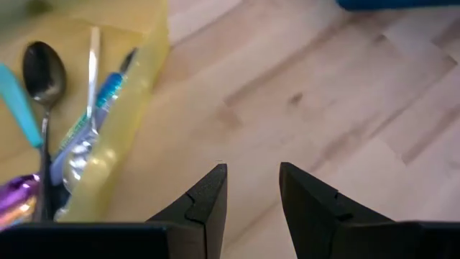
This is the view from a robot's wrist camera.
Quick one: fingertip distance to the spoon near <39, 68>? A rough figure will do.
252 millimeters
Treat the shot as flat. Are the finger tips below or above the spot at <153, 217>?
above
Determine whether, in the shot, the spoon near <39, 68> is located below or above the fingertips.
above
